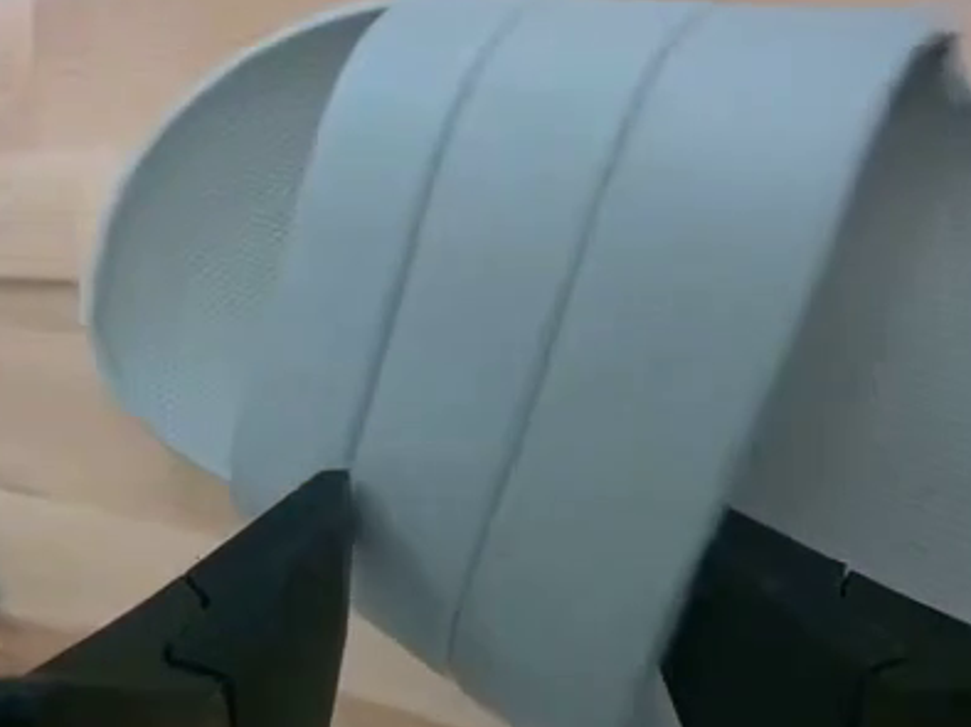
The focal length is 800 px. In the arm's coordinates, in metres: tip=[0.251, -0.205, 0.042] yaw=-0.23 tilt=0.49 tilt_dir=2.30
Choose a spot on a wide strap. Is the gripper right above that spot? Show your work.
Wide strap: at (508, 299)
Where the gripper would land: (509, 502)
Error right in the picture ~ 0.004 m
Error up in the picture ~ 0.028 m
Picture right, in the arm's axes = (cos(yaw), sin(yaw)) = (cos(-0.23), sin(-0.23)) = (0.974, -0.228)
Picture up, in the arm's axes = (-sin(yaw), cos(yaw)) = (0.228, 0.974)
Move = error right * picture right + error up * picture up = 0.004 * (0.974, -0.228) + 0.028 * (0.228, 0.974) = (0.010, 0.026) m
Goal = tip + move = (0.251, -0.205) + (0.010, 0.026) = (0.261, -0.179) m
Length of the move = sqrt(0.010**2 + 0.026**2) = 0.028 m
Lined up (within 0.02 m)? 0.028 >= 0.02, so no
